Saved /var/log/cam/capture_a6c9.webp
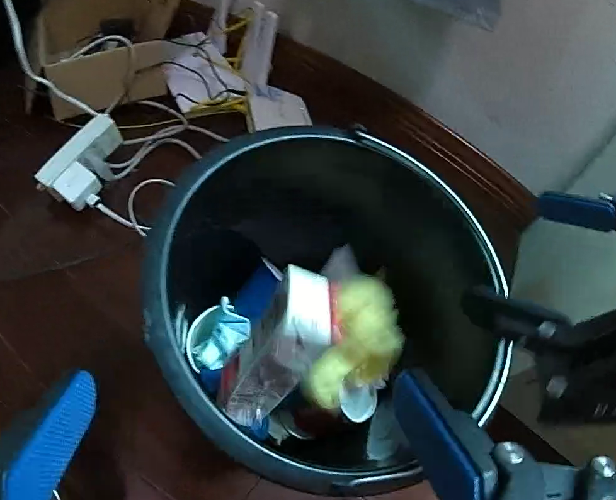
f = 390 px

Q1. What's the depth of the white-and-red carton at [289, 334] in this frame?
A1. The camera is 18.0 cm from the white-and-red carton at [289, 334].

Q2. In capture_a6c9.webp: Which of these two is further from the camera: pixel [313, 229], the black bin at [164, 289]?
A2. Pixel [313, 229] is further.

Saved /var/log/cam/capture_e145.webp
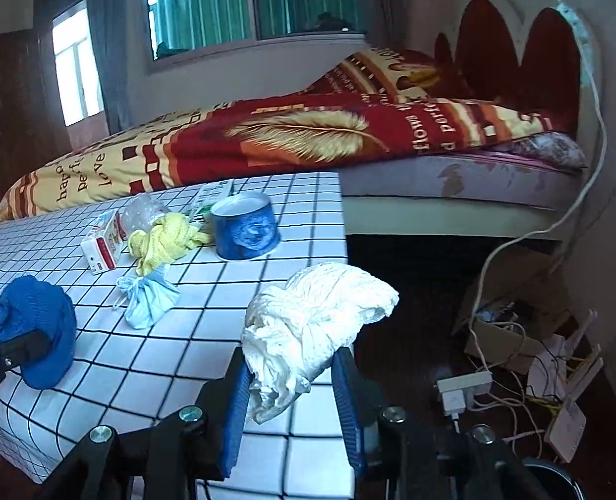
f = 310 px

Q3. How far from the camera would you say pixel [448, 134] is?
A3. Roughly 56.2 cm.

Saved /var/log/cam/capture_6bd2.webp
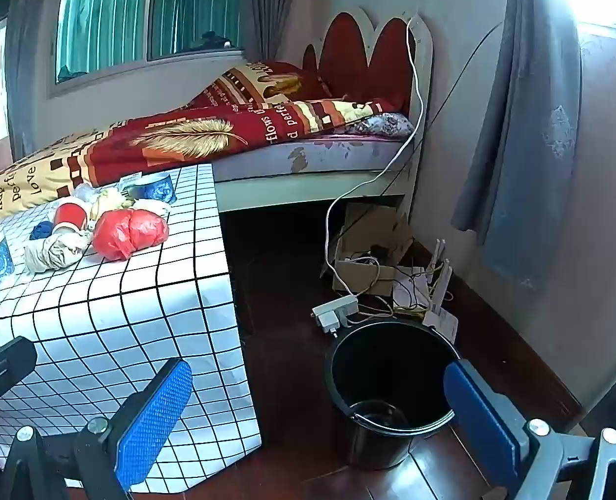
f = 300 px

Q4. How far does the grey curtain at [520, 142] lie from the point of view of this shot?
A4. Somewhere near 48.1 cm.

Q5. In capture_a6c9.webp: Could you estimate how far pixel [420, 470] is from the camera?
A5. It's roughly 16.6 cm from the lens.

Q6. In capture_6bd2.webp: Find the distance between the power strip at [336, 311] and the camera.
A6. Roughly 83.8 cm.

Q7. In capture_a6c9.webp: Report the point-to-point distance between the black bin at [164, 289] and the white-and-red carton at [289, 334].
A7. Somewhere around 6.7 cm.

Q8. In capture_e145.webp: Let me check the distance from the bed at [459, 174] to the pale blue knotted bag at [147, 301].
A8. I get 63.5 cm.

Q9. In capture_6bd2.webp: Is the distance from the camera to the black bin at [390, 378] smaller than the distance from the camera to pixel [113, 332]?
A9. No

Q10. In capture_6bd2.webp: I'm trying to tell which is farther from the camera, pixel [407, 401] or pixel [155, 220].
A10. It would be pixel [407, 401].

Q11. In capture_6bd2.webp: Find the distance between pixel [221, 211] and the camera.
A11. The camera is 89.1 cm from pixel [221, 211].

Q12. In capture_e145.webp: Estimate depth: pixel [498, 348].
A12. Pixel [498, 348] sits about 61.6 cm away.

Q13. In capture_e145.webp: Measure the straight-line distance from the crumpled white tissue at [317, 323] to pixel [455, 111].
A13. Roughly 67.2 cm in a straight line.

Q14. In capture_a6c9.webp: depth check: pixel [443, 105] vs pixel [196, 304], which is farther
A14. Pixel [443, 105], it's more distant.

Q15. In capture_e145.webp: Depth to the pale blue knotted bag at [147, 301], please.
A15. 24.1 cm or so.

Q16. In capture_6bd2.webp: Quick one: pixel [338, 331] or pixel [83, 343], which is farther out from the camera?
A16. Pixel [338, 331] is further.

